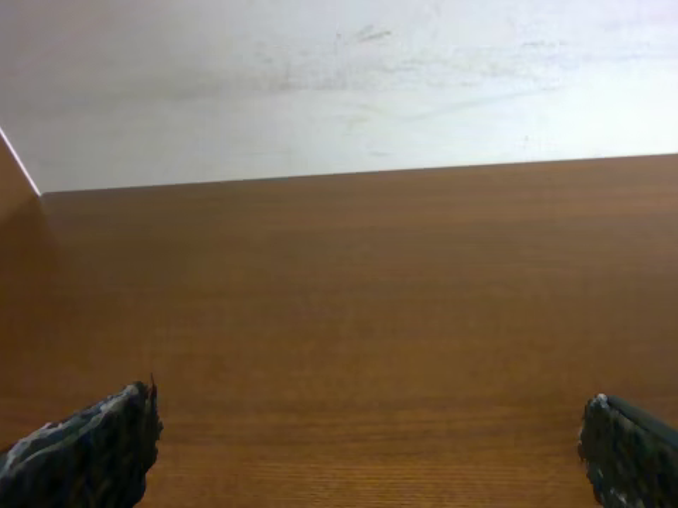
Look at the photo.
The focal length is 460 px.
* **farther from lens, pixel x=132, y=319 or pixel x=108, y=98:** pixel x=108, y=98
* **depth offset pixel x=476, y=155 relative to pixel x=410, y=408:** 30.0 cm
* **straight-line distance pixel x=10, y=433 to pixel x=132, y=319:** 12.2 cm
* **pixel x=123, y=268 camera depth:** 51.0 cm
* **pixel x=171, y=418 distance to camera:** 32.7 cm
* **dist pixel x=476, y=155 to pixel x=123, y=268:** 44.8 cm
* **3D dist pixel x=171, y=418 to pixel x=410, y=408:** 16.5 cm
